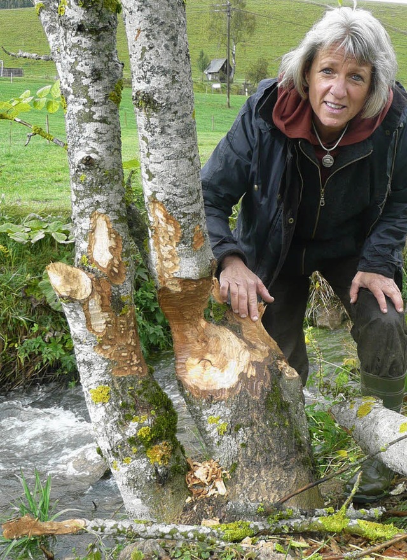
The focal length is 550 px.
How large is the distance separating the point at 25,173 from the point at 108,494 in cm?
763

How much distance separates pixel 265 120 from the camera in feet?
9.91

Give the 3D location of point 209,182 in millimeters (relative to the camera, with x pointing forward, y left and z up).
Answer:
(3205, -35, 562)

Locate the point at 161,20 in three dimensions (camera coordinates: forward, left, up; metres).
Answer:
(2.01, 0.15, 0.94)

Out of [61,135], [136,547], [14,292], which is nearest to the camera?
[136,547]

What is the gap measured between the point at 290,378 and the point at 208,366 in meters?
0.38

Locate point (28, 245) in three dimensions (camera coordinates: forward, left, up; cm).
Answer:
(594, 188, 37)

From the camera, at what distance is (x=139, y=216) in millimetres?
2471

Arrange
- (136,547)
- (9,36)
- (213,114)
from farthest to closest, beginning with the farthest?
(9,36), (213,114), (136,547)

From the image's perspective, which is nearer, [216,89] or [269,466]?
[269,466]

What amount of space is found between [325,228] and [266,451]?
4.88 feet

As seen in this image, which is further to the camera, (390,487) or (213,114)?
(213,114)

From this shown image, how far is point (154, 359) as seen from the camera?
626 centimetres

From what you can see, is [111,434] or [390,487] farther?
[390,487]

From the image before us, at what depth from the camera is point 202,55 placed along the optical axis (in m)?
65.8

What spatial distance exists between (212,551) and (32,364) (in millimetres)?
4148

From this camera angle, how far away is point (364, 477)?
2.91 metres

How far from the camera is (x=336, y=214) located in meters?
3.26

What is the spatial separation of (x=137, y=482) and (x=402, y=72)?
6805cm

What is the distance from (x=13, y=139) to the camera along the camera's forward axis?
594 inches

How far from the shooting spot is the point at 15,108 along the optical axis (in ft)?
8.27

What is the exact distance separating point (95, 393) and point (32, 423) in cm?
352

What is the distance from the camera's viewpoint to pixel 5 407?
18.6ft
